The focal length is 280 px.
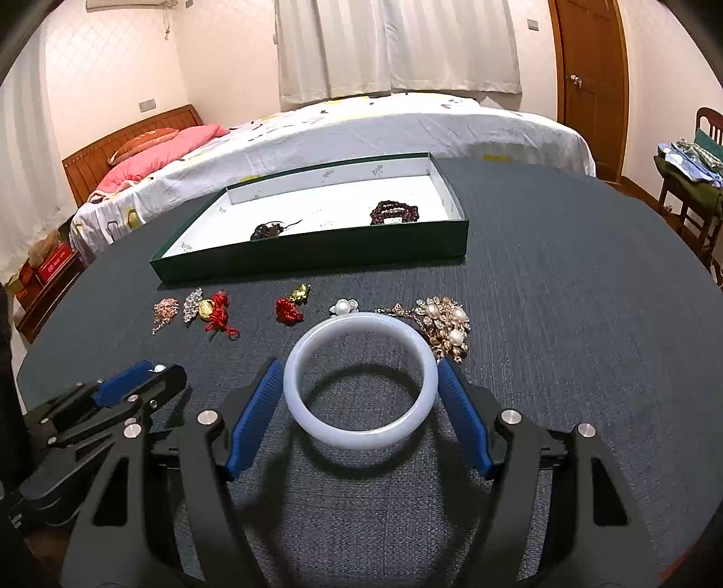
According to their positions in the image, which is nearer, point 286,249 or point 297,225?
point 286,249

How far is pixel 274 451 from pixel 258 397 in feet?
0.204

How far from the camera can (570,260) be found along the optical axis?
0.197 m

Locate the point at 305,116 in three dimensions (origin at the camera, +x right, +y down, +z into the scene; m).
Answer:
(-0.225, -0.716, 0.965)

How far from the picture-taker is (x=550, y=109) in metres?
1.338

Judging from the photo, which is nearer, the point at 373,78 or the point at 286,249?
the point at 286,249

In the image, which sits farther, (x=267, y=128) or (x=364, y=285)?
(x=267, y=128)

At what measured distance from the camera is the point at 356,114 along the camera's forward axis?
0.589 m

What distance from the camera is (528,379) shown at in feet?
0.425

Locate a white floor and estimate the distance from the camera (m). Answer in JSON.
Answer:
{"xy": [331, 210], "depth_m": 0.320}

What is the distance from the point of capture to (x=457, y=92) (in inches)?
55.24

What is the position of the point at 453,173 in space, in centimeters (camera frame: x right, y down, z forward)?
(14.8, -18.8, 39.7)

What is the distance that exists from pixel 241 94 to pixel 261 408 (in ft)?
7.660

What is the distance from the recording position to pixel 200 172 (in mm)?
621

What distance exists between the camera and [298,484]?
109 millimetres

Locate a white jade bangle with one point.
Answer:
(362, 437)

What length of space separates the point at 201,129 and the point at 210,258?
162.5 cm

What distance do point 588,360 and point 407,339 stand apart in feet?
0.400

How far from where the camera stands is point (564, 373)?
0.126 metres
